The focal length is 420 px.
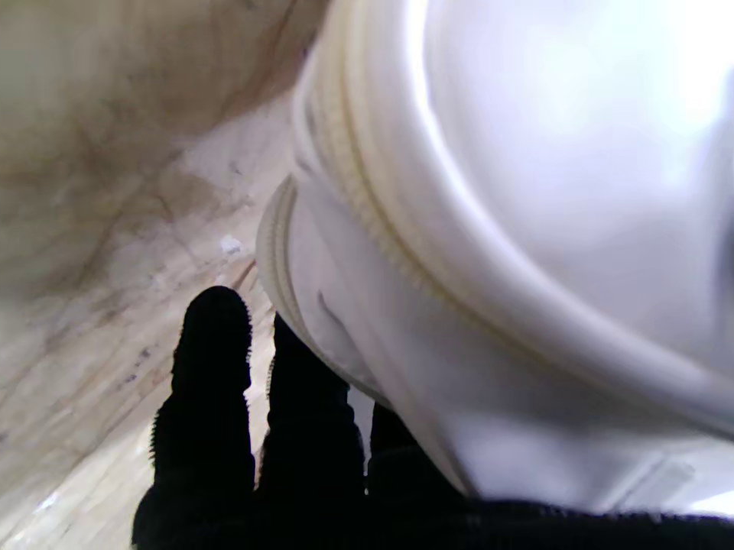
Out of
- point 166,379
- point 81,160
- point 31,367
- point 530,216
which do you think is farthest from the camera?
point 166,379

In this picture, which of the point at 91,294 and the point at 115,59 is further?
the point at 91,294

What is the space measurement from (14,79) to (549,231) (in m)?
0.081

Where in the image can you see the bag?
(553,230)

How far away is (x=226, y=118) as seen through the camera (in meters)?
0.104

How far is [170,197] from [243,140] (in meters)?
0.025

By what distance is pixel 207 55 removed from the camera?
0.088 m

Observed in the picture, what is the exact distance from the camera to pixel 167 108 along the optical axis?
8.8 centimetres

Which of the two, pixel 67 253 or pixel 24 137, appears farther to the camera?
pixel 67 253

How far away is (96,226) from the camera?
9.3 centimetres

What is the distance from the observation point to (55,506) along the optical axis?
0.158m

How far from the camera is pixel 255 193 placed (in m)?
0.137

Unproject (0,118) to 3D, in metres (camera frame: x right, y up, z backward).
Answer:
(-0.055, 0.024, -0.065)

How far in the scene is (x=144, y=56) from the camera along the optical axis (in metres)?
0.077

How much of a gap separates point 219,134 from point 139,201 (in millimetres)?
25

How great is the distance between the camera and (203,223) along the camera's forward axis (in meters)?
0.124

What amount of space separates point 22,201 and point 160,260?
1.71 inches

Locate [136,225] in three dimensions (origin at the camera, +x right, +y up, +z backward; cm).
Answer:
(-5.4, 1.2, -10.2)
